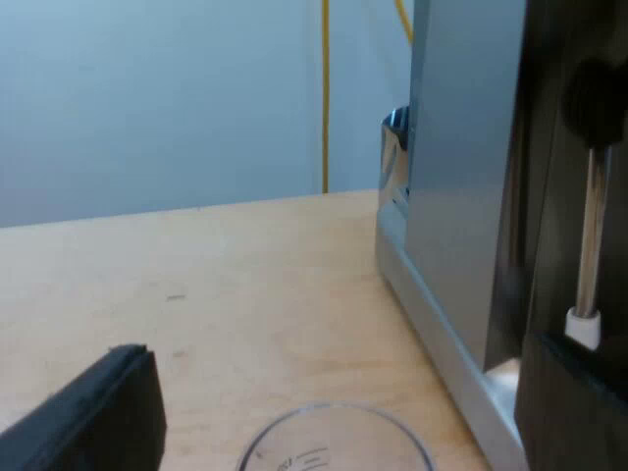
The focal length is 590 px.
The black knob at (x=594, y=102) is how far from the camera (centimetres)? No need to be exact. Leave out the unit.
21
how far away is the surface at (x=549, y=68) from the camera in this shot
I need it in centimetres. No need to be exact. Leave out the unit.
22
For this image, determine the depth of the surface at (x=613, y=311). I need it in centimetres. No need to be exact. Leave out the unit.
27
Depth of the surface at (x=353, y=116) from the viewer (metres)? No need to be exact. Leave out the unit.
1.01
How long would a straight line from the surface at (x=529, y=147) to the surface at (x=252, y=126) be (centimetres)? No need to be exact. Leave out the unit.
80
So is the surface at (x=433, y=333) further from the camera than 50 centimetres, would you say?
No
